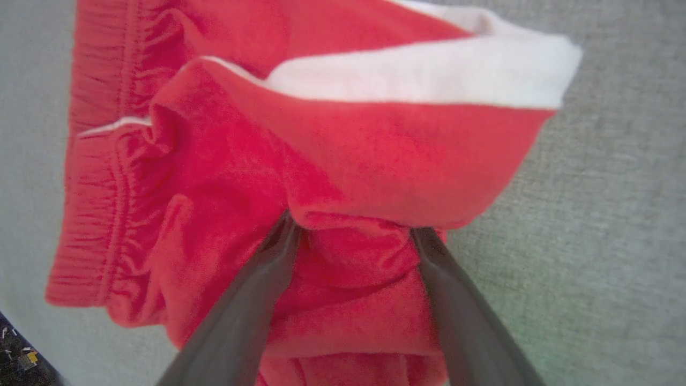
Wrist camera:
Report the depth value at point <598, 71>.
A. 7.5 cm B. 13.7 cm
A. 7.5 cm

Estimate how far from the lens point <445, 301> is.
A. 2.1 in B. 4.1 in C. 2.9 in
C. 2.9 in

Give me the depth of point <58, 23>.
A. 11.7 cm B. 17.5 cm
B. 17.5 cm

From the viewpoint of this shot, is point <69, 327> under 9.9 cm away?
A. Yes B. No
B. No

